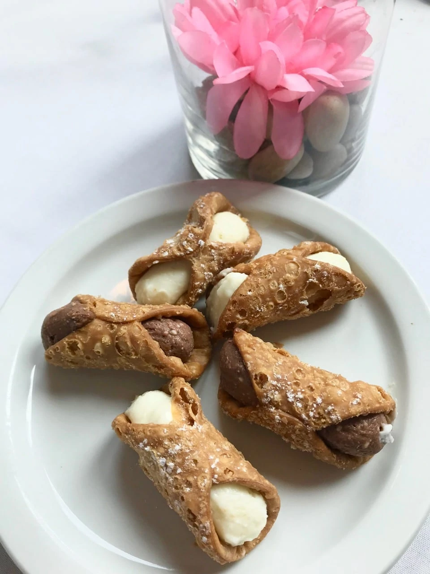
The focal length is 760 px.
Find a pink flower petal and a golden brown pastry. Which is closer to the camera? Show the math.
Pink flower petal: pixel (251, 123), depth: about 37.1 cm
Golden brown pastry: pixel (198, 472), depth: about 33.6 cm
Depths: 33.6 < 37.1
Closer to the camera: golden brown pastry
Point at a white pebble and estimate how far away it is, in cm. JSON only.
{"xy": [327, 120], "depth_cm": 38.2}
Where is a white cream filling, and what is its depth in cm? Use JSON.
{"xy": [237, 512], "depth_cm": 33.5}
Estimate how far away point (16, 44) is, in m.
0.508
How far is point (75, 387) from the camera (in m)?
0.385
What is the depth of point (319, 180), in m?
0.427
